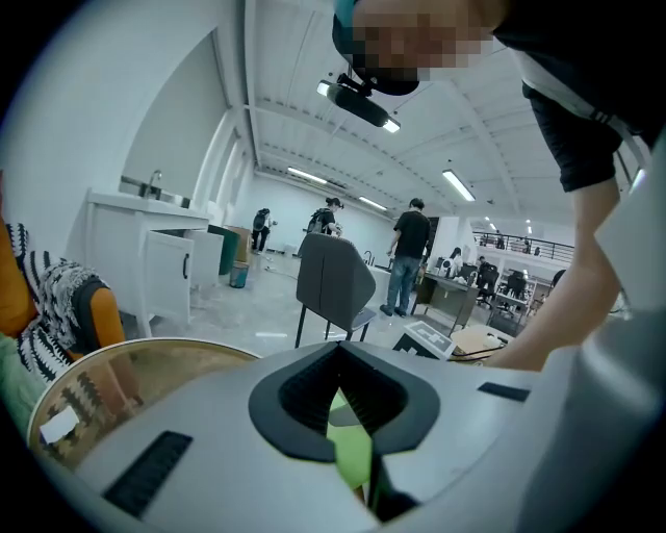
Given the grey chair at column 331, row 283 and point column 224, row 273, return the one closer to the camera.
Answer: grey chair at column 331, row 283
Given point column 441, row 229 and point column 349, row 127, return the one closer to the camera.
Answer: point column 349, row 127
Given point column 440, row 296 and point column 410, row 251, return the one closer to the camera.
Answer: point column 410, row 251
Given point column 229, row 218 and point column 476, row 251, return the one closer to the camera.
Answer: point column 229, row 218
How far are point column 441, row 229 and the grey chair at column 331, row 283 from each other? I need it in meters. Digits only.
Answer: 5.04
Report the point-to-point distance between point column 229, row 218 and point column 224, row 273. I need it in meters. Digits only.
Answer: 2.05
